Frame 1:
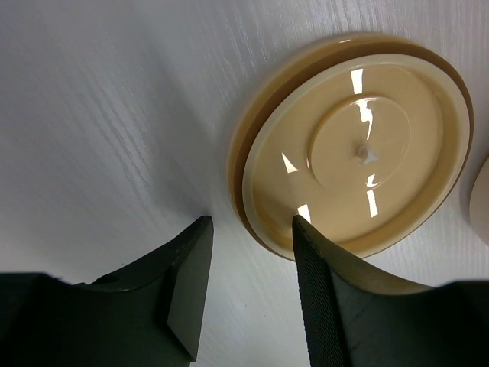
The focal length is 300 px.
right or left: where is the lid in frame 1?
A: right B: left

A

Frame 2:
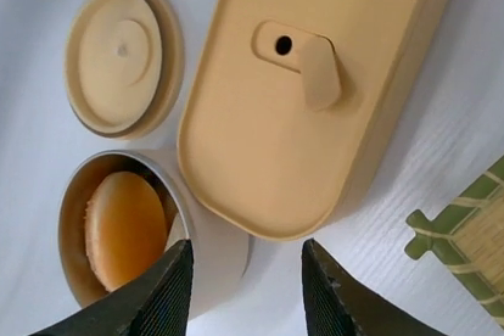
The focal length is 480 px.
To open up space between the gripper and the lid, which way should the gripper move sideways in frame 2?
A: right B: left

A

